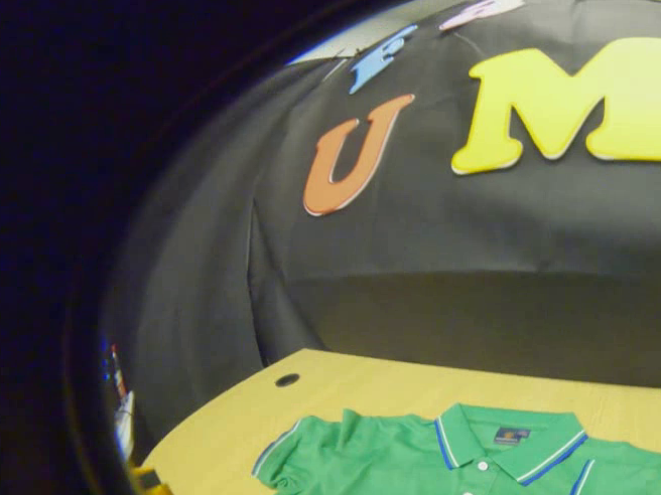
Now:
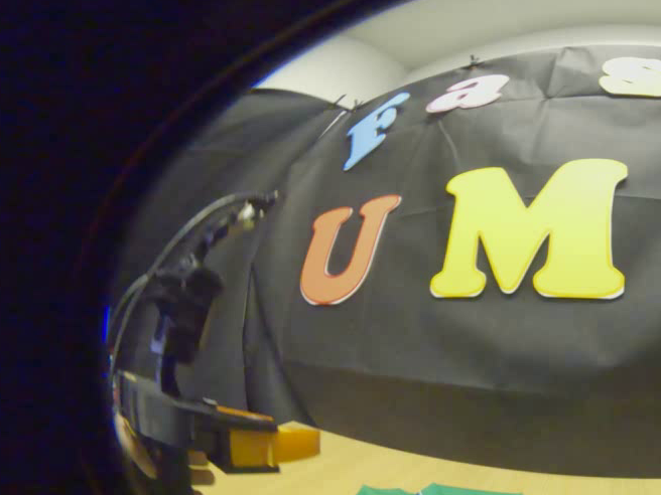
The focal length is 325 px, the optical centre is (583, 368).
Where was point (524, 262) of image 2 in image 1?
[572, 125]
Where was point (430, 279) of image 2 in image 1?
[451, 156]
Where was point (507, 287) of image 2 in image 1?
[551, 151]
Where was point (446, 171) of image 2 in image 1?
[467, 62]
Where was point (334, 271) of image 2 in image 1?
[338, 177]
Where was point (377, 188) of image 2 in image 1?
[386, 96]
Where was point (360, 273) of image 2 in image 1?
[367, 171]
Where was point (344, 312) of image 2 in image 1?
[349, 214]
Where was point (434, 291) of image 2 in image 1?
[456, 168]
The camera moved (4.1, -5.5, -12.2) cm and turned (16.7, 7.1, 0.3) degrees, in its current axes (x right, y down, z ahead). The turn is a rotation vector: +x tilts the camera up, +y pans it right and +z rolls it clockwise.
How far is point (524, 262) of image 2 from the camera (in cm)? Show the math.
Match in image 1: (572, 125)
Lens distortion: too large to triangulate
Depth ≈ 51.6 cm
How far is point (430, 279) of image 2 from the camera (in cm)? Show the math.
Match in image 1: (451, 156)
Lens distortion: too large to triangulate
Depth ≈ 53.3 cm
